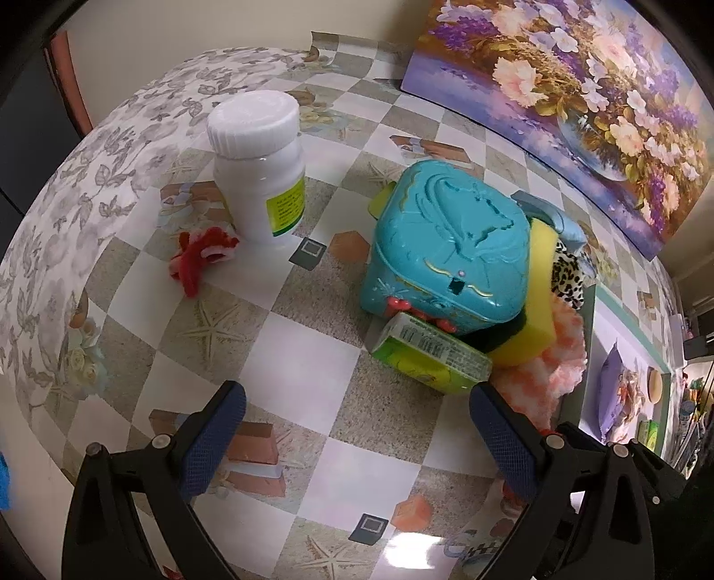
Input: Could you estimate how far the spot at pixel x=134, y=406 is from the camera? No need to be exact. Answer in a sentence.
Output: In camera coordinates, the spot at pixel x=134, y=406 has a depth of 0.14 metres.
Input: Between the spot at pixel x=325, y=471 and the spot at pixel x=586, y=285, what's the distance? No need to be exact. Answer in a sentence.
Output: The actual distance between the spot at pixel x=325, y=471 and the spot at pixel x=586, y=285 is close to 0.33 metres.
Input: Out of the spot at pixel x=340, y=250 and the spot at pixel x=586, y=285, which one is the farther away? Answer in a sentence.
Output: Of the spot at pixel x=340, y=250 and the spot at pixel x=586, y=285, the one with the larger depth is the spot at pixel x=586, y=285.
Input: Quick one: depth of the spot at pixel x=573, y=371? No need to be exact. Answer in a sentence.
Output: Looking through the camera, the spot at pixel x=573, y=371 is about 0.17 metres away.
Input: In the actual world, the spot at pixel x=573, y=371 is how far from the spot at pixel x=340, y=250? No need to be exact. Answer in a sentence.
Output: Taking depth into account, the spot at pixel x=573, y=371 and the spot at pixel x=340, y=250 are 0.21 metres apart.
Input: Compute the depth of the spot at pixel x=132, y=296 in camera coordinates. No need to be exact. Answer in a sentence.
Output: From where the picture was taken, the spot at pixel x=132, y=296 is about 0.16 metres away.
